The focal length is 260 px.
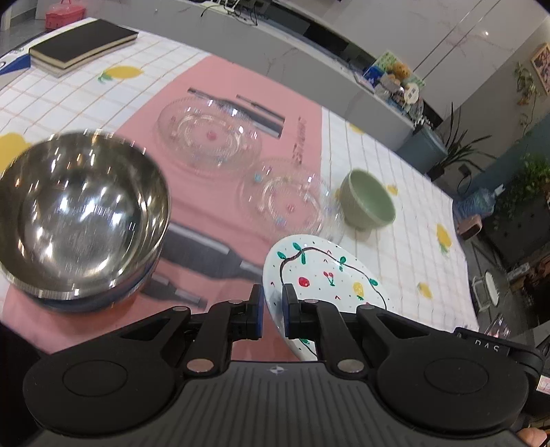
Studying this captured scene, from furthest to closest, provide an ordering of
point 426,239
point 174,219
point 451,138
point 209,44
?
point 451,138 > point 209,44 > point 426,239 > point 174,219

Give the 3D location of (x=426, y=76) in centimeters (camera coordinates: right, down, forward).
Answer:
(106.2, -108.2, 133.9)

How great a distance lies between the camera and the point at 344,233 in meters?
0.36

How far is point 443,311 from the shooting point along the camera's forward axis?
1.327 feet

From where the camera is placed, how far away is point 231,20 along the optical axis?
105.6 centimetres

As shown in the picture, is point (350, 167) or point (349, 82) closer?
point (350, 167)

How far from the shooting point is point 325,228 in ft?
1.12

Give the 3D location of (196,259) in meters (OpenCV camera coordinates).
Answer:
(-0.076, 0.028, 0.235)

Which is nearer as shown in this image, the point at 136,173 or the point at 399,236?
the point at 136,173

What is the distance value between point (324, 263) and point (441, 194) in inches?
27.34

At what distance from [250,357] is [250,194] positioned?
0.19 metres

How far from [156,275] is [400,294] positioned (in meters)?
0.34

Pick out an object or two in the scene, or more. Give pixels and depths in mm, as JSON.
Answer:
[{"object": "lemon-print tablecloth", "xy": [406, 248], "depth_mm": 432}, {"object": "pink mat", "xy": [220, 248], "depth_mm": 254}, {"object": "painted ceramic plate", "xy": [327, 272], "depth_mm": 192}]

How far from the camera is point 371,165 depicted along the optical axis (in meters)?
0.52

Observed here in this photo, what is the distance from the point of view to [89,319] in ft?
0.52

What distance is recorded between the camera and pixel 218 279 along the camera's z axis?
9.32 inches

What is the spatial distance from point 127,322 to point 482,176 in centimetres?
276.4

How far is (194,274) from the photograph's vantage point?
227 millimetres
